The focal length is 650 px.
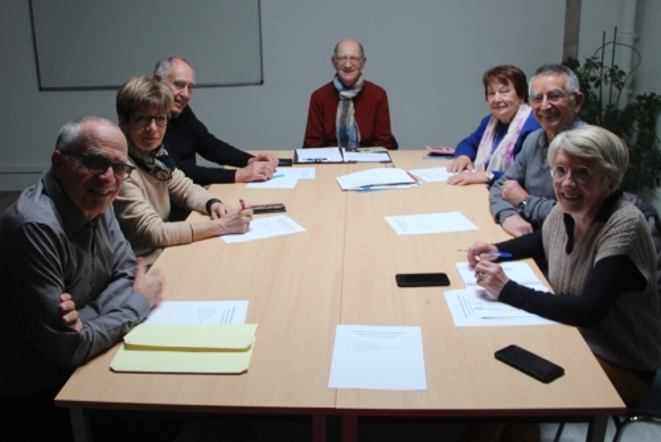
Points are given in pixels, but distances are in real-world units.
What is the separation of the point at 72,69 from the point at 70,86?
0.48ft

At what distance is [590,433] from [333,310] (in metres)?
0.72

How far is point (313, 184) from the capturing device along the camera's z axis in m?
3.17

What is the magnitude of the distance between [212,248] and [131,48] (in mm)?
3622

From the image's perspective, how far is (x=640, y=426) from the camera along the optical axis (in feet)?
7.98

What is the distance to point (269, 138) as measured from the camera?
5608mm

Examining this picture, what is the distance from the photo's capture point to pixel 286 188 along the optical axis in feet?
10.2

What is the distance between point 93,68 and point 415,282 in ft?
14.4

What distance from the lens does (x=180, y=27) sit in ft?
17.5

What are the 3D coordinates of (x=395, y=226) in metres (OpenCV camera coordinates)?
(0.25, 0.02, 2.52)

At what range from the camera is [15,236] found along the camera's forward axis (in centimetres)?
153

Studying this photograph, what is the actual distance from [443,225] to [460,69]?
10.4 feet

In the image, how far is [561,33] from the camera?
5218 millimetres

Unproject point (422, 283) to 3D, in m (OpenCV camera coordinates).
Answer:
(0.28, 0.19, 1.98)

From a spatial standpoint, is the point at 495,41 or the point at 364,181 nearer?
the point at 364,181

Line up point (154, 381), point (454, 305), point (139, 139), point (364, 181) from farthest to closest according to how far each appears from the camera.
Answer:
point (364, 181) > point (139, 139) > point (454, 305) > point (154, 381)

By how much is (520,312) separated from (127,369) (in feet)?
3.41

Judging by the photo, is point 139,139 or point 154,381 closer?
point 154,381

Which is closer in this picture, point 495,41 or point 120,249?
point 120,249

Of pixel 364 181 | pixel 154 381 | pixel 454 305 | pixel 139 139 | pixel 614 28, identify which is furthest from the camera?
pixel 614 28

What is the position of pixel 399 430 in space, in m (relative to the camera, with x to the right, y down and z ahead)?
(0.26, 0.77, 2.40)

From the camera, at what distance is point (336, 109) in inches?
164

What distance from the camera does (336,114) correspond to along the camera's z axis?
4.15m
